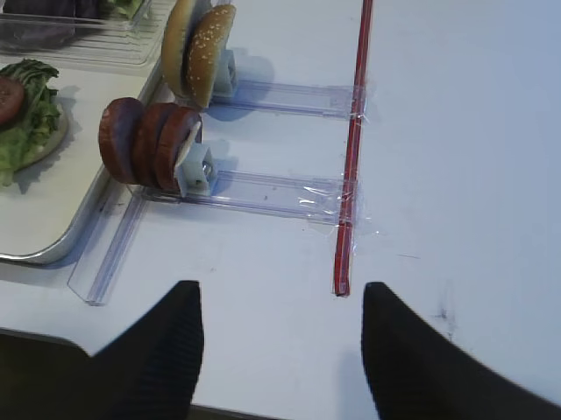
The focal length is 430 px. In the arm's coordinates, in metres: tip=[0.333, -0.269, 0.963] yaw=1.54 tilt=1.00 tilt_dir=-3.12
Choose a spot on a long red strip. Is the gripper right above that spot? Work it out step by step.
Long red strip: at (342, 284)
Where the gripper would land: (298, 414)
Error right in the picture ≈ 0.032 m
Error up in the picture ≈ 0.081 m
Picture right, in the arm's axes = (cos(yaw), sin(yaw)) = (cos(1.54), sin(1.54)) = (0.031, 1.000)
Picture up, in the arm's axes = (-sin(yaw), cos(yaw)) = (-1.000, 0.031)
Move = error right · picture right + error up · picture up = 0.032 · (0.031, 1.000) + 0.081 · (-1.000, 0.031) = (-0.080, 0.035) m
Target = tip + move = (0.333, -0.269) + (-0.080, 0.035) = (0.253, -0.234) m
Length of the move = √((-0.080)² + 0.035²) = 0.087 m
Lined up (within 0.02 m)? 0.087 ≥ 0.02, so no
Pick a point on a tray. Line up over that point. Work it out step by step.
Tray: at (117, 39)
Where the gripper would land: (298, 414)
Error right in the picture ≈ -0.188 m
Error up in the picture ≈ 0.363 m
Picture right, in the arm's axes = (cos(yaw), sin(yaw)) = (cos(1.54), sin(1.54)) = (0.031, 1.000)
Picture up, in the arm's axes = (-sin(yaw), cos(yaw)) = (-1.000, 0.031)
Move = error right · picture right + error up · picture up = -0.188 · (0.031, 1.000) + 0.363 · (-1.000, 0.031) = (-0.369, -0.177) m
Target = tip + move = (0.333, -0.269) + (-0.369, -0.177) = (-0.036, -0.446) m
Length of the move = √((-0.369)² + (-0.177)²) = 0.409 m
Lined up before moving (within 0.02 m)? 0.409 ≥ 0.02, so no
